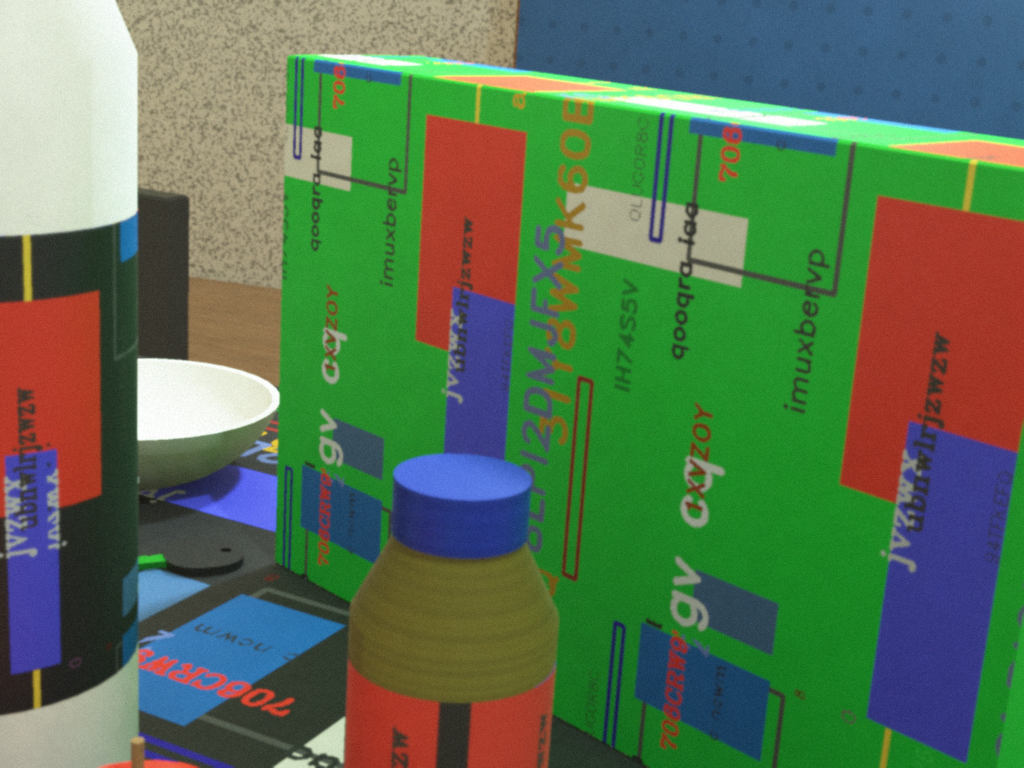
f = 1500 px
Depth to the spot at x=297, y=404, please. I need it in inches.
20
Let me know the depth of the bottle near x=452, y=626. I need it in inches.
12
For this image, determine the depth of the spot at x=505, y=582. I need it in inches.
12
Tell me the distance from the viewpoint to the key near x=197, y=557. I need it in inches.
21
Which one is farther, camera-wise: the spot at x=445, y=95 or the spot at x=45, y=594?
spot at x=445, y=95
